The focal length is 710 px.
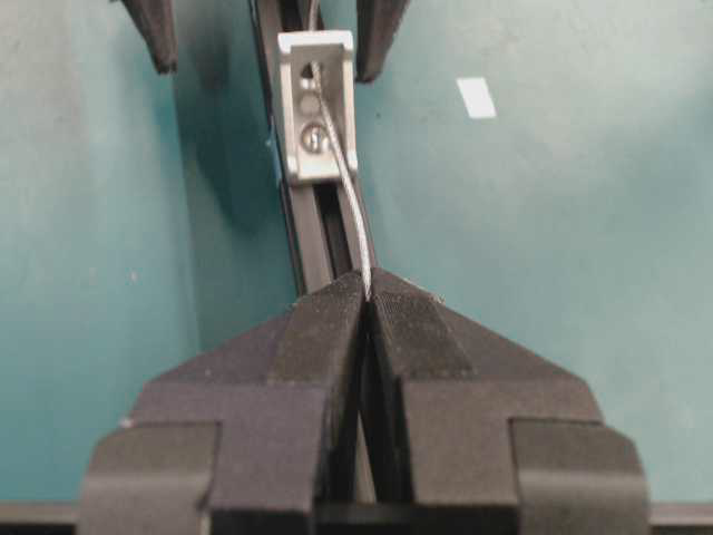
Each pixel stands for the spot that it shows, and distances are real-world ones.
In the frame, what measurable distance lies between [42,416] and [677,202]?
0.221m

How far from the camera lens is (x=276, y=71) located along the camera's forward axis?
0.180 metres

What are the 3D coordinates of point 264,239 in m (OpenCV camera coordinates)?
(-0.024, -0.007, 0.217)

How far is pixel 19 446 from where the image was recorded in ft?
0.298

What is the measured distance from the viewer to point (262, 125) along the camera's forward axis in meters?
0.236

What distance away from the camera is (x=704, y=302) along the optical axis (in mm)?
227

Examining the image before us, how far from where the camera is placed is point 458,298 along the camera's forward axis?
15.5cm

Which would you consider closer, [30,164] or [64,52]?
[30,164]

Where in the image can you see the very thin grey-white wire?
[355,212]

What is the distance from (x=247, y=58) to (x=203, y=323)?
0.139 metres

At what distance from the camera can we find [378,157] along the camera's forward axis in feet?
0.779

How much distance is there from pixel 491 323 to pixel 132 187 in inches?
5.27

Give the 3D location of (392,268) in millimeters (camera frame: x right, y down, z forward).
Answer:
(15, 2, 219)

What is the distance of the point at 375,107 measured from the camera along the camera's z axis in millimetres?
247

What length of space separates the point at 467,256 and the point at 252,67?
0.099m

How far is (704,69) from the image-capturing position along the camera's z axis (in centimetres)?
27.6

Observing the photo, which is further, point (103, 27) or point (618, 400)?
point (103, 27)

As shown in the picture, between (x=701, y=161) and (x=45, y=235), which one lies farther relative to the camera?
(x=701, y=161)
